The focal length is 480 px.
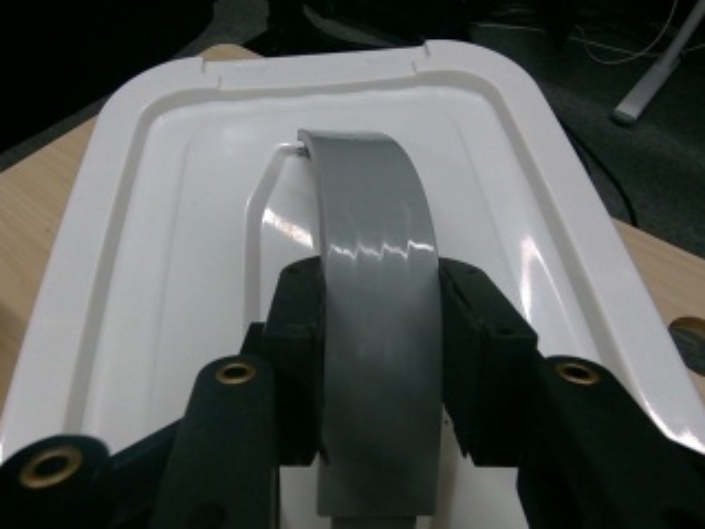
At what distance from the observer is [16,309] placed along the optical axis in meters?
0.334

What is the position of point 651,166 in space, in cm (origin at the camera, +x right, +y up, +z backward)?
(86.0, 28.3, -140.2)

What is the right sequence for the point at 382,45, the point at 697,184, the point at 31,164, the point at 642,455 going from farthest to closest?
the point at 382,45
the point at 697,184
the point at 31,164
the point at 642,455

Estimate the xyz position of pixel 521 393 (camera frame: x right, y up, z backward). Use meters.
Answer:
(0.026, -0.020, -0.074)

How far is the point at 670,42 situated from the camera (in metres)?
1.623

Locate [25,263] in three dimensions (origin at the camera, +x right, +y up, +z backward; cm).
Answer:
(-25.2, 0.1, -35.7)

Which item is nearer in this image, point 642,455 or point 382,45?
point 642,455

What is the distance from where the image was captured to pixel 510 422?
0.075 m

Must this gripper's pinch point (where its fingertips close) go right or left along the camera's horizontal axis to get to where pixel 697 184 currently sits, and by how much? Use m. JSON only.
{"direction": "right", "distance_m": 0.963}

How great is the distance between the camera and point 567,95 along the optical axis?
158.5 centimetres

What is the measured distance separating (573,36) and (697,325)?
179.6 centimetres

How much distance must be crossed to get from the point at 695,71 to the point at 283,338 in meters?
2.143

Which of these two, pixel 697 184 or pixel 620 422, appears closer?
pixel 620 422

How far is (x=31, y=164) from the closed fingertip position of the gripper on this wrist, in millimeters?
438

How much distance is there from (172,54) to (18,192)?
1.139 metres

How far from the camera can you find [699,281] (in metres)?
0.383

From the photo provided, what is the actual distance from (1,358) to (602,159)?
1505 millimetres

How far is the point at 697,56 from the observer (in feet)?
5.793

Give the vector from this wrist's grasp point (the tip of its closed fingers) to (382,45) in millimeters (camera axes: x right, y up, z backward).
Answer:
(99, 781, -1573)

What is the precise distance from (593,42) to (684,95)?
372mm

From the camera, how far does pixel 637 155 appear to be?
1430 mm

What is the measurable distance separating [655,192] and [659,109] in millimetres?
413

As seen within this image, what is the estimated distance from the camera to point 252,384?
0.218 ft

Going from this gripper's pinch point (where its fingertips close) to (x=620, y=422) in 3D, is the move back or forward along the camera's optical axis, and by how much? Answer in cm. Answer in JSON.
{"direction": "back", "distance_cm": 5.3}

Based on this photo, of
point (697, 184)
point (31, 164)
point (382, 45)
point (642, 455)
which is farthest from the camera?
point (382, 45)

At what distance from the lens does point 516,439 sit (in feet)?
0.248

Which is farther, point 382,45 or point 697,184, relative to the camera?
point 382,45
